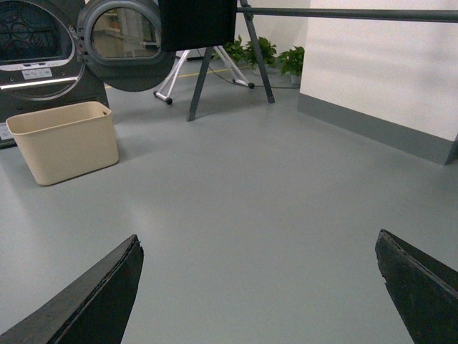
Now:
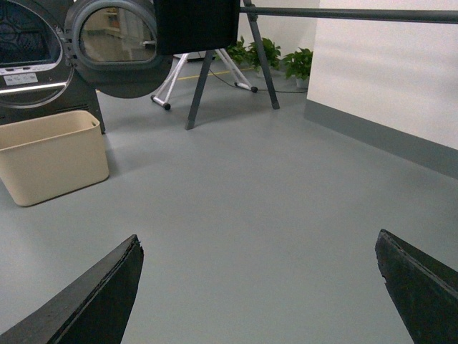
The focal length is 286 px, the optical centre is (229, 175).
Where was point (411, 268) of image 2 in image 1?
on the gripper
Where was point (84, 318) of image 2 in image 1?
on the gripper
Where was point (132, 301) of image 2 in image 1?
on the gripper
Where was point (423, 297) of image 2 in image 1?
on the gripper
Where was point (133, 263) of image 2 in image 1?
on the gripper
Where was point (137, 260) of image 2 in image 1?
on the gripper
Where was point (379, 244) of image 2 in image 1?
on the gripper
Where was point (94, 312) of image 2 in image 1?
on the gripper
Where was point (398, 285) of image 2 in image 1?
on the gripper
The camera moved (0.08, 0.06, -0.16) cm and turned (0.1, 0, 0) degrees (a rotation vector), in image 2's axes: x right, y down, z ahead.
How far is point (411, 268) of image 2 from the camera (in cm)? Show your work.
Match in image 1: it moves with the camera, so can't triangulate
Estimated depth ≈ 8.2 cm
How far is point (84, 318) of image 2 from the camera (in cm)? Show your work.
Match in image 1: it moves with the camera, so can't triangulate
Estimated depth ≈ 6.6 cm
